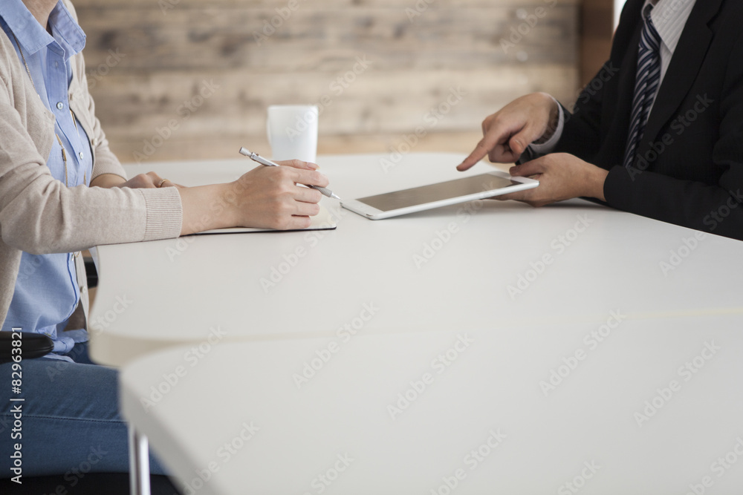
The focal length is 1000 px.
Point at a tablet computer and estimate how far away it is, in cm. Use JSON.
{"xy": [437, 194], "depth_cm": 125.9}
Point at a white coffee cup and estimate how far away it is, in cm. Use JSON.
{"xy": [293, 131], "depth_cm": 150.3}
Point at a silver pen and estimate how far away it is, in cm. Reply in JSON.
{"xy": [276, 165], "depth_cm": 119.5}
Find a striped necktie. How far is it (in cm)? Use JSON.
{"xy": [643, 85], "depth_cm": 140.6}
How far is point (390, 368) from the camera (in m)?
0.822
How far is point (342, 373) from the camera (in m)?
0.812
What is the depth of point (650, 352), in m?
0.849
